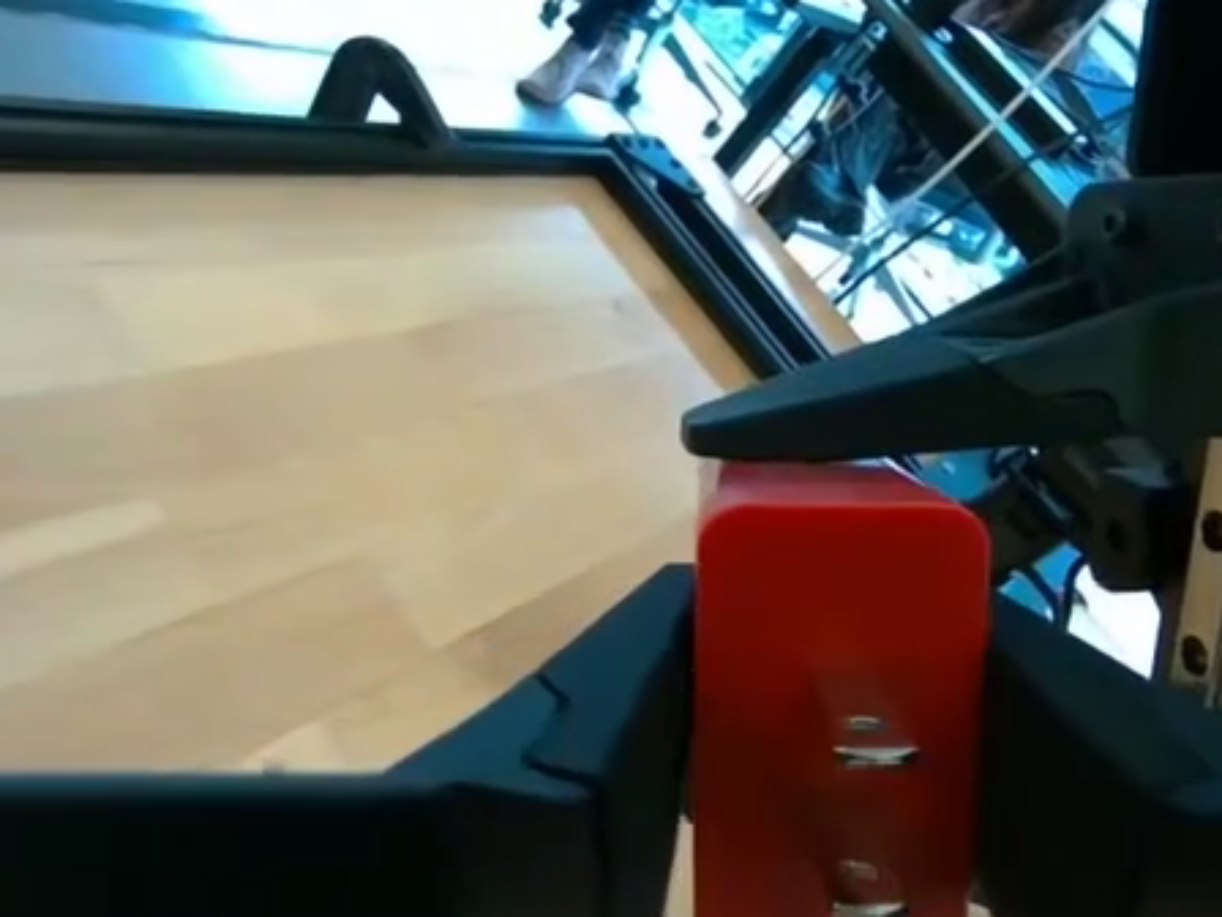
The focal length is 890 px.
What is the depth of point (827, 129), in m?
2.267
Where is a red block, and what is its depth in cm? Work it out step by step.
Location: (844, 590)
Opposite edges: (697, 697), (978, 702)
Size in the image = √((978 − 697)² + (702 − 697)²) = 281 px
True size ≈ 2.7 cm
Depth = focal length × true size ÷ size in the image = 890 × 2.7 ÷ 281 = 8.6 cm
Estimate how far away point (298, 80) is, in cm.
190.5
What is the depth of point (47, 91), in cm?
145.1
